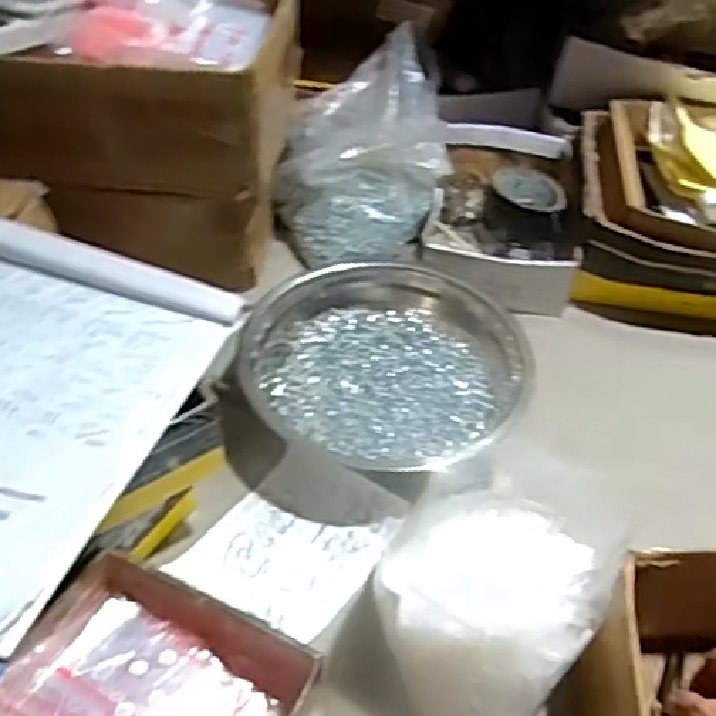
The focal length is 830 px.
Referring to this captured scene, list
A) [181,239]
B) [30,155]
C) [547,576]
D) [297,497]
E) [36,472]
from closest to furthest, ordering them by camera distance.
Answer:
[36,472]
[547,576]
[297,497]
[30,155]
[181,239]

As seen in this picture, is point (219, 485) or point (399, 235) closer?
point (219, 485)

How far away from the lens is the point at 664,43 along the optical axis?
0.95m

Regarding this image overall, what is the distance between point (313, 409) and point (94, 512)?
0.27 meters

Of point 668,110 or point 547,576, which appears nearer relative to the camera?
point 547,576

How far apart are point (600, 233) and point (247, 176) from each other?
0.35 metres

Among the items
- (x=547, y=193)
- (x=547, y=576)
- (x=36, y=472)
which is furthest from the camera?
(x=547, y=193)

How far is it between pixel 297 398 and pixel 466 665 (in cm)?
30.6

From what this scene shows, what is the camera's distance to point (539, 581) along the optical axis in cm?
55.5

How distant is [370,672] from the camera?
598 mm

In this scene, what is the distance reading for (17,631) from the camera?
0.44m

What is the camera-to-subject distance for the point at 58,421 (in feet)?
1.74

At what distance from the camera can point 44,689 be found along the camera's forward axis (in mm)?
526

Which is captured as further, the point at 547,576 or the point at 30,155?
the point at 30,155

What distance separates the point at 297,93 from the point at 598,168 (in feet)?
1.07

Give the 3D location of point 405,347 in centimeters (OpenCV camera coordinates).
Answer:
(4.7, -0.9, 80.3)

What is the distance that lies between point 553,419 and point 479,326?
0.21 meters

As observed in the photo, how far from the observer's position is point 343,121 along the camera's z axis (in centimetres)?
91.5

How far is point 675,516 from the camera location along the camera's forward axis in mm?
777

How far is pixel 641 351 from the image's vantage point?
0.89 metres

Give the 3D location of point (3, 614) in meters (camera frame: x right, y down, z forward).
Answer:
(-0.186, 0.135, 0.435)

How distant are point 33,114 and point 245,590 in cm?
46.9

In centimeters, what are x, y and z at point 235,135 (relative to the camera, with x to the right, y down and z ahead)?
(-10.6, -19.2, 74.7)
